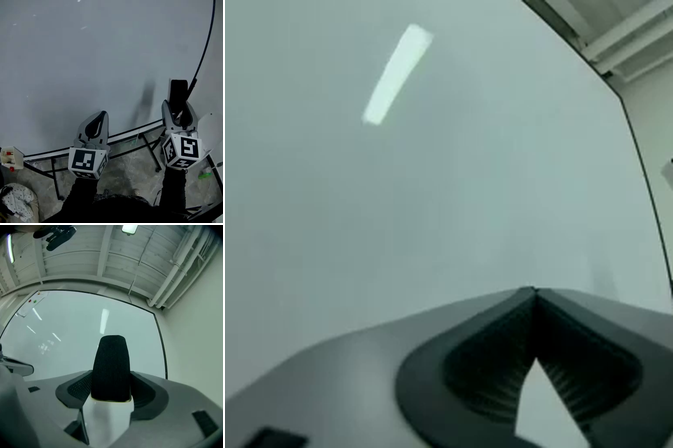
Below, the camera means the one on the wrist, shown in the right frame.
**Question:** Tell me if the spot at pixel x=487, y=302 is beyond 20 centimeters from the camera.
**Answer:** no

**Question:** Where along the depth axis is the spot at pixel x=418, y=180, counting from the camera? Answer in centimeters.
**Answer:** 18.5 centimeters

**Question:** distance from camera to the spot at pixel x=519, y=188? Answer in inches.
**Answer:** 9.3 inches

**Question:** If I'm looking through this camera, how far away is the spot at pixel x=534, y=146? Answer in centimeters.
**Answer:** 26.5 centimeters

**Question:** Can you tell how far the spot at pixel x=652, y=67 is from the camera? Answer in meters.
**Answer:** 1.065 meters

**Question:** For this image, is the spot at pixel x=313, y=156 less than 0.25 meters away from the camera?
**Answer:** yes

